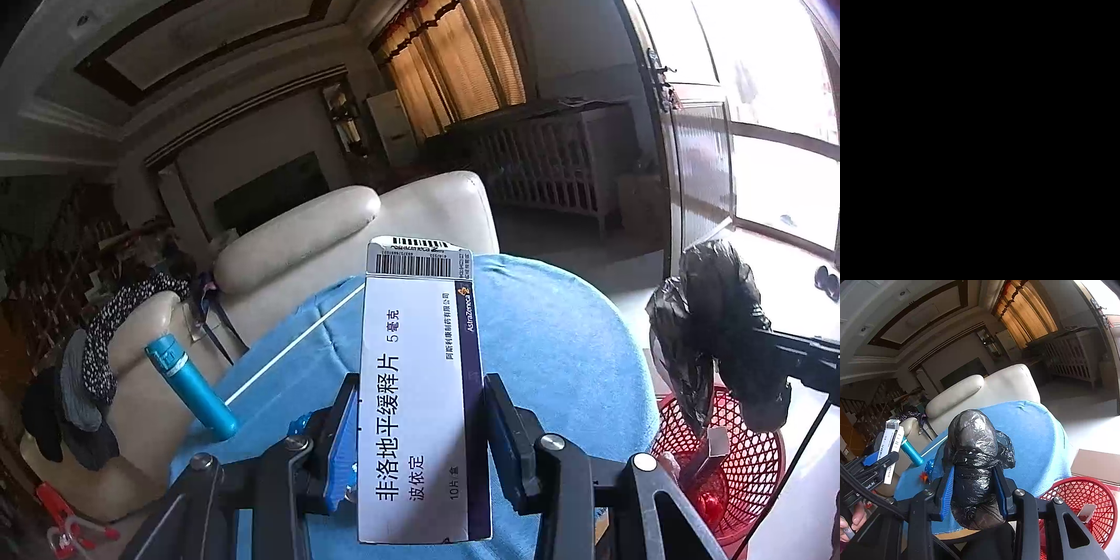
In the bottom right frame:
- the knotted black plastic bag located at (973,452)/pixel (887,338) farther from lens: pixel (887,338)
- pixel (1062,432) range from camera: 0.418 metres
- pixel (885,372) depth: 3.604 metres
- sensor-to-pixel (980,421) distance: 0.133 metres
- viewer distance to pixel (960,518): 0.097 metres
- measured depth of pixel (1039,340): 1.981 metres
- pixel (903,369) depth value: 4.341 metres
